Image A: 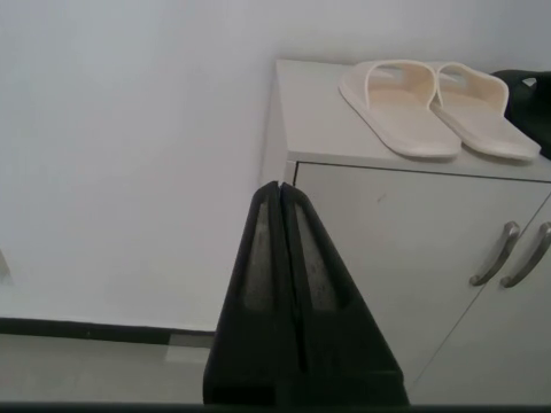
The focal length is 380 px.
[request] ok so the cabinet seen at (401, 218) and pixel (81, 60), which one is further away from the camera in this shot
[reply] Pixel (81, 60)
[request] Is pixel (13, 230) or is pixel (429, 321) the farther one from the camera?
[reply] Pixel (13, 230)
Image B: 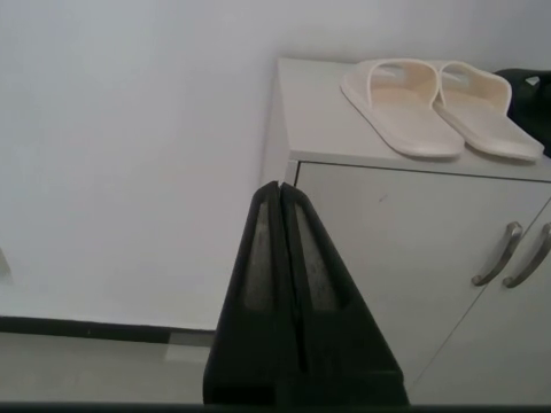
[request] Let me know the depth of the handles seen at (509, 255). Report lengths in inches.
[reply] 15 in
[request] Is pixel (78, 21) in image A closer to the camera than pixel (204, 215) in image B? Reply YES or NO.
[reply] YES
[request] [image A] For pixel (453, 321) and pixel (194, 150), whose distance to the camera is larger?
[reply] Pixel (194, 150)
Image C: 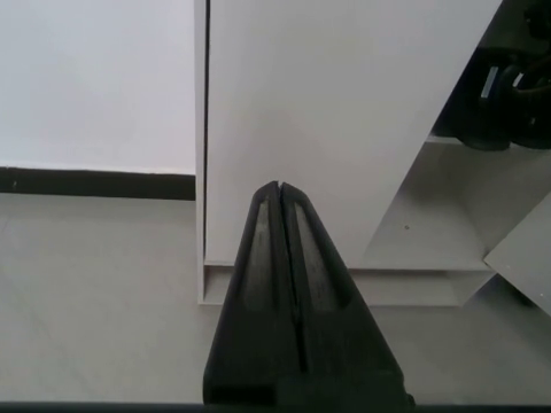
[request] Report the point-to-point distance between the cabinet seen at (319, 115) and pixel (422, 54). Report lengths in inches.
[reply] 4 in
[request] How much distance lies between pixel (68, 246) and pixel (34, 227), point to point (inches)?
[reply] 3 in
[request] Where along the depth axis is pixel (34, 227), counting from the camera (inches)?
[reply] 25 in
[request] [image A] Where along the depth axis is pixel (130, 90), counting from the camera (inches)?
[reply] 21 in
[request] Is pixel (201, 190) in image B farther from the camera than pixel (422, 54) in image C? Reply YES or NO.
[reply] YES
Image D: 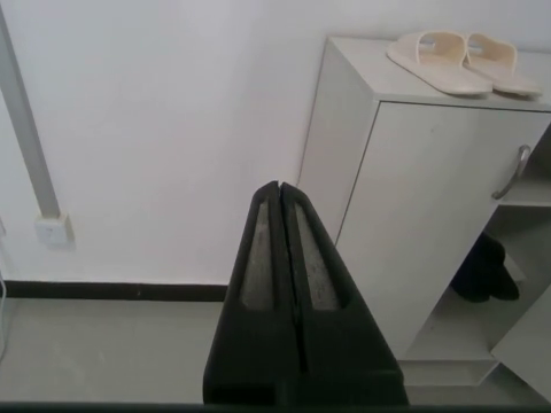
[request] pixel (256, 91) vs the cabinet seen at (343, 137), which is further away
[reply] Pixel (256, 91)
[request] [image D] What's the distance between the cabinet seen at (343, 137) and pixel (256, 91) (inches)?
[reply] 9 in
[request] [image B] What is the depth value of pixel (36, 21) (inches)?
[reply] 19 in
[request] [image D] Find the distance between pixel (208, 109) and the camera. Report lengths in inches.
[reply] 28 in
